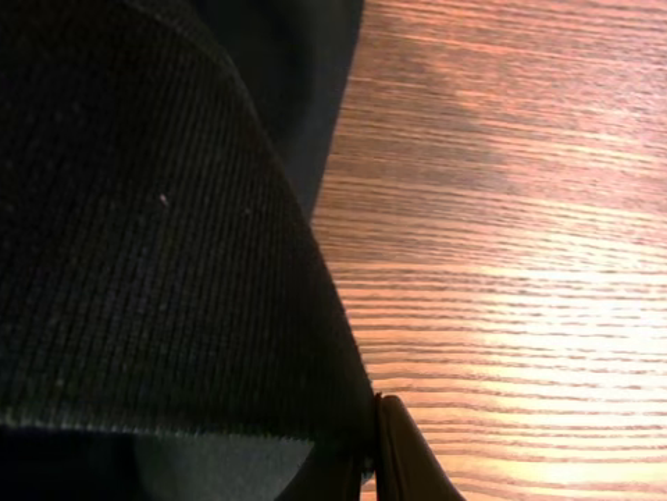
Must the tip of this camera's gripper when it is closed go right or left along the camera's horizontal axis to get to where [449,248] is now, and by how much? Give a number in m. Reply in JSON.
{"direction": "right", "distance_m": 0.037}

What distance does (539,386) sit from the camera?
0.20 meters

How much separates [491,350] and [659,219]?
83 millimetres

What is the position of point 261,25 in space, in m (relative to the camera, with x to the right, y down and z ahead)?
(-0.021, -0.068, 0.138)

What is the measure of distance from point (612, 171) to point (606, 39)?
0.04 m

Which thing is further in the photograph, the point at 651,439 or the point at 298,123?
the point at 651,439

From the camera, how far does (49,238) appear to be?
0.250 ft

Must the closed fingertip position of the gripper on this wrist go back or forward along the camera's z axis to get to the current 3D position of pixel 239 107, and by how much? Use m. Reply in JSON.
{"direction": "forward", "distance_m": 0.029}

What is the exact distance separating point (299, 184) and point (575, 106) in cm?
9.8

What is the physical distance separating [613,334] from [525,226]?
0.223 feet

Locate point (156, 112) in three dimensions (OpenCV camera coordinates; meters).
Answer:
(-0.039, -0.031, 0.103)

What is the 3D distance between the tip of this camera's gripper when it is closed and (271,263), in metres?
0.04

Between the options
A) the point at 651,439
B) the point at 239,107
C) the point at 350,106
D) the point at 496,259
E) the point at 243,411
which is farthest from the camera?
the point at 651,439

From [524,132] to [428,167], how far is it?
3.5 centimetres

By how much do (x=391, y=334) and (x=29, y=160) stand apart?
0.14 m

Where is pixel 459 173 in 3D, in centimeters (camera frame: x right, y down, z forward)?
(4.5, -2.7, 15.7)

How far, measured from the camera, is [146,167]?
0.09 m

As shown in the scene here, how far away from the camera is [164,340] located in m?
0.08

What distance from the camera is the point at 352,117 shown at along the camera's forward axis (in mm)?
150

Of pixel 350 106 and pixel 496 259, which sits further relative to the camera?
pixel 496 259

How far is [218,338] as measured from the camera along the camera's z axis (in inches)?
3.16

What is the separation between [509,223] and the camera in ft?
0.54

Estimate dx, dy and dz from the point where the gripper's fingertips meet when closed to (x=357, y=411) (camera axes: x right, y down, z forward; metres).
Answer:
(-0.003, -0.004, -0.009)

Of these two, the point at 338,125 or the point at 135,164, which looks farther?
the point at 338,125

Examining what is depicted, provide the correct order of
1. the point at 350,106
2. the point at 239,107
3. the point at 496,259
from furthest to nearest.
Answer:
the point at 496,259 > the point at 350,106 > the point at 239,107

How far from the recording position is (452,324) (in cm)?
18.3

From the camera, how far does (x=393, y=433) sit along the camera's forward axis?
0.07 meters
